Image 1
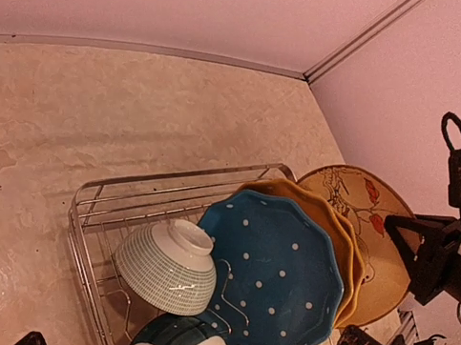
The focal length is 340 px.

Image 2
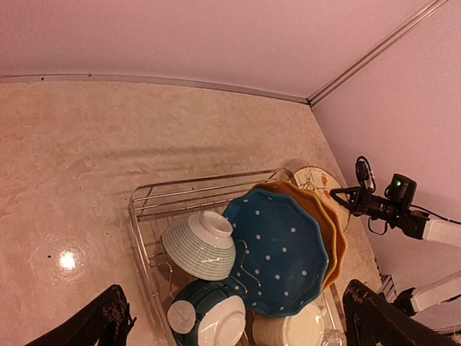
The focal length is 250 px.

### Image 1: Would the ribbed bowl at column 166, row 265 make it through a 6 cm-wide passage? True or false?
False

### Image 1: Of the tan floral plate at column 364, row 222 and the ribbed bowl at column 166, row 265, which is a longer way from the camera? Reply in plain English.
The tan floral plate is farther.

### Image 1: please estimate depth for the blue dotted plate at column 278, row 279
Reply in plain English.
That's 33 cm.

